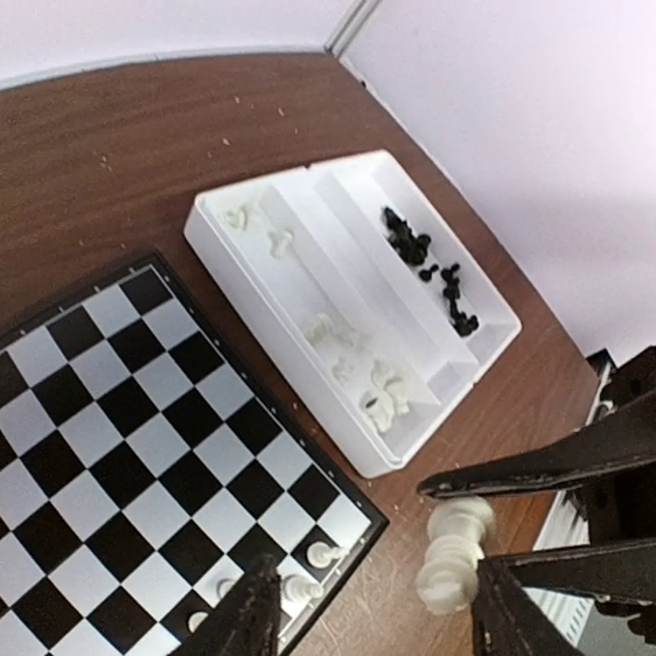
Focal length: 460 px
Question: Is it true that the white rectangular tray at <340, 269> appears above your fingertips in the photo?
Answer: Yes

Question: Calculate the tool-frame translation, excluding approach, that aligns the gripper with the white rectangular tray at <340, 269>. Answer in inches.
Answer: Left by 1.4 inches, down by 1.3 inches

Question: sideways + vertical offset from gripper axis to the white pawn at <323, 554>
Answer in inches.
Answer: Left by 1.4 inches, down by 6.0 inches

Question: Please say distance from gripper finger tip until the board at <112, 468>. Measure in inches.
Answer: ~8.7 inches

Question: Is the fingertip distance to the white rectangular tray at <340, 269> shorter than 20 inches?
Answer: Yes

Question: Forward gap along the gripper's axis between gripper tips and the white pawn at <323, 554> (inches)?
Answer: ~5.2 inches

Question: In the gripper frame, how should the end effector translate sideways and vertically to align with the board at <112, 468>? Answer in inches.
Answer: Left by 6.4 inches, down by 3.3 inches

